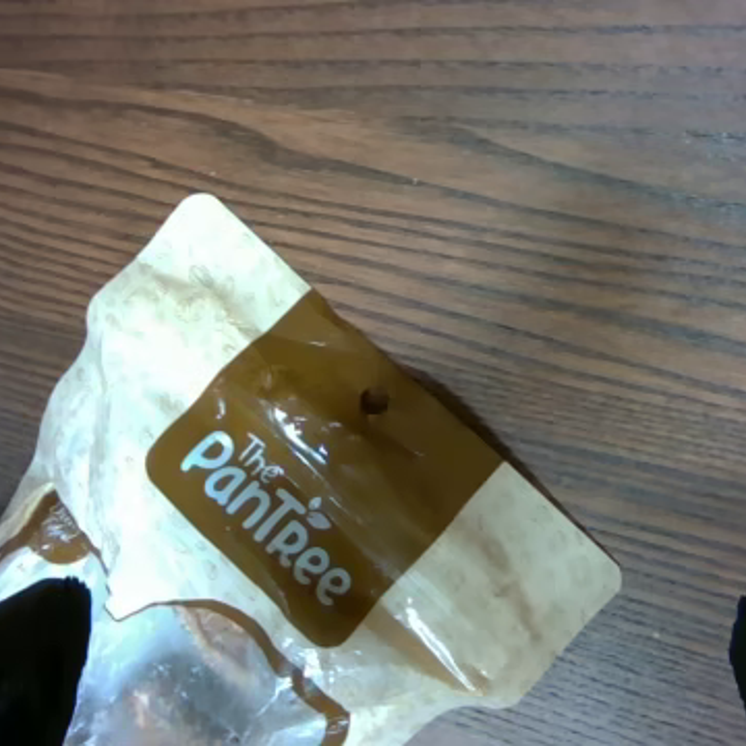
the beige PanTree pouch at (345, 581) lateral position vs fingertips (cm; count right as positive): -1.8
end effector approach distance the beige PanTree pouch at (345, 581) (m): 0.059
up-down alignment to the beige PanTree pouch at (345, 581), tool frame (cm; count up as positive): -4.7
